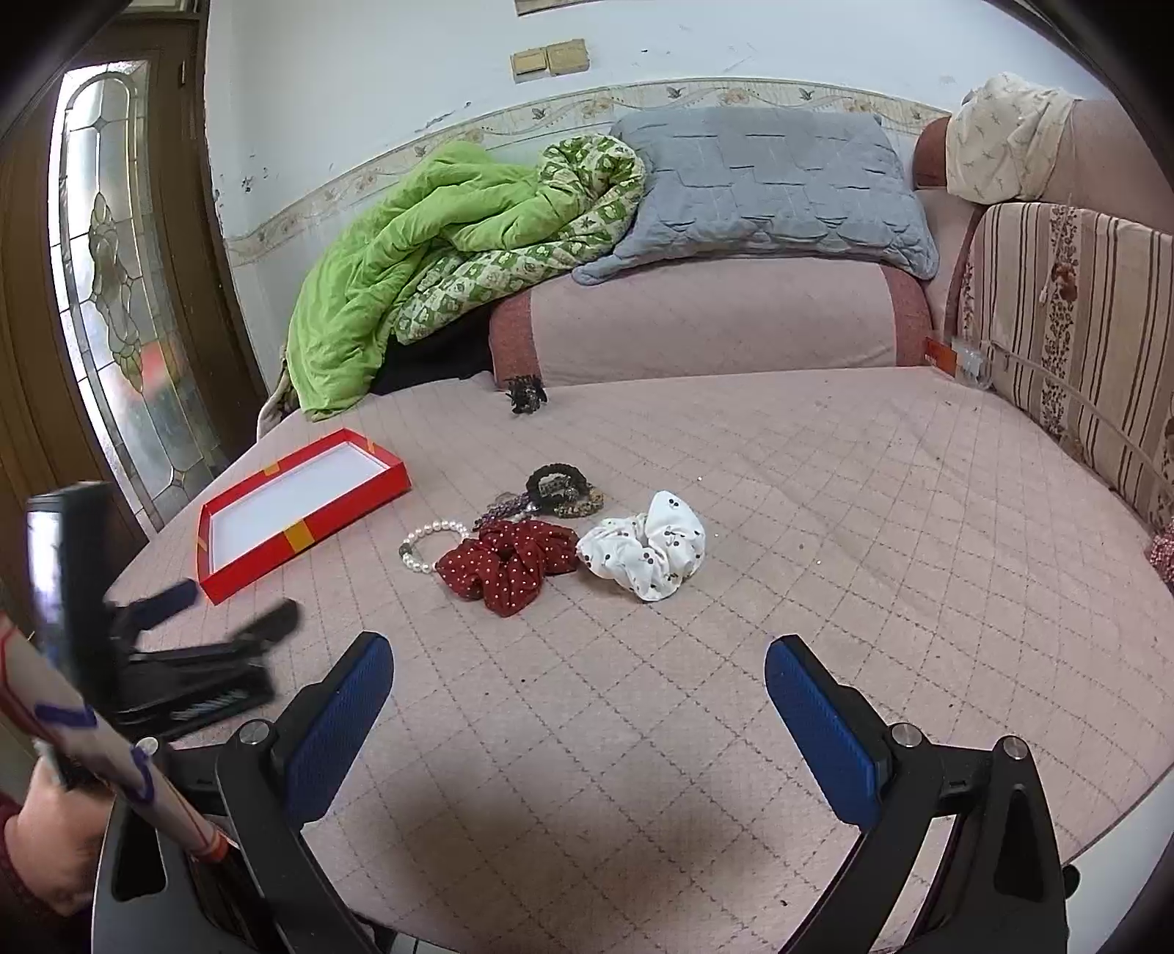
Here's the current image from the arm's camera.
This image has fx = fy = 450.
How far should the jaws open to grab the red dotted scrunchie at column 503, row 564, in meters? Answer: 0.087 m or so.
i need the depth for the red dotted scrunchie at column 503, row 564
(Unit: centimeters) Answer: Roughly 30.8 cm from the viewpoint.
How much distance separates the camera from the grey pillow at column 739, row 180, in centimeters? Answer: Around 58.5 cm.
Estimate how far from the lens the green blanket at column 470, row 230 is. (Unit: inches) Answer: Its depth is about 27.8 in.
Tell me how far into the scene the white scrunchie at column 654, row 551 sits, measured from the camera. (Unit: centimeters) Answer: Roughly 28.4 cm.
